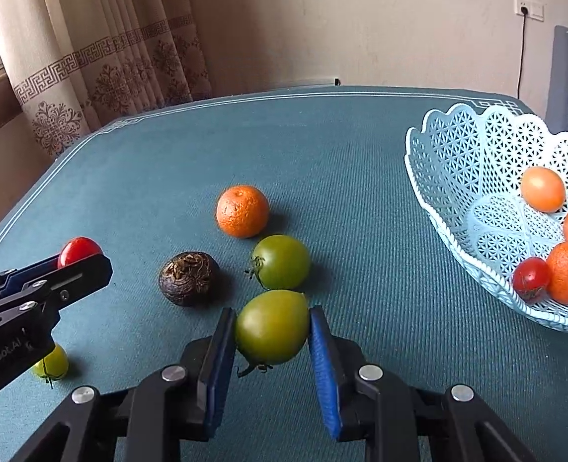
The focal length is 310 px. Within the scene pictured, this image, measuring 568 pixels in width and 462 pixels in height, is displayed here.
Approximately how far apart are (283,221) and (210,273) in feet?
0.243

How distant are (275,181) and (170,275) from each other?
0.440 feet

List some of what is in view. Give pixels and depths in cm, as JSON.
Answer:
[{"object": "yellow-green tomato", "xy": [273, 325], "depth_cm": 10.7}, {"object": "small red tomato", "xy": [530, 278], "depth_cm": 13.4}, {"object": "small green tomato", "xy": [51, 363], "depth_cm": 14.9}, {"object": "light blue lattice basket", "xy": [443, 188], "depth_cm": 20.6}, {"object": "dark brown fruit", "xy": [188, 277], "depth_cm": 18.4}, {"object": "darker green tomato", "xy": [280, 261], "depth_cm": 17.6}]

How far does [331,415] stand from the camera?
69mm

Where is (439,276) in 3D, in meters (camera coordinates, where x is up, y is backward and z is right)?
(-0.029, -0.179, 0.101)

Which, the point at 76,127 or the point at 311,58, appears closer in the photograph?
the point at 76,127

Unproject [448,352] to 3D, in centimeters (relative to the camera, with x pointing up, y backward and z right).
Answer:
(-6.6, -14.2, 9.2)

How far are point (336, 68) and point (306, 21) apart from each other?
25.5cm

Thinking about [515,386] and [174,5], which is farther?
[174,5]

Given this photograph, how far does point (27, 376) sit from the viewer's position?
0.158 meters

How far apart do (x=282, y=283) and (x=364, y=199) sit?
10.9 centimetres

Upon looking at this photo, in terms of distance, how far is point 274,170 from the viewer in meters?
0.291

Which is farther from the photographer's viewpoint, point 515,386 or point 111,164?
point 111,164

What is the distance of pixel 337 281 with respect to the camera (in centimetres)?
19.1

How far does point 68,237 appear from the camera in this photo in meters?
0.271

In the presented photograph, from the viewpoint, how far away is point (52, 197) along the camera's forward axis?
1.120 ft

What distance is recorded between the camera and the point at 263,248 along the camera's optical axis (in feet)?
0.593

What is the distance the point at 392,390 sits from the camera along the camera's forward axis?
0.068 m
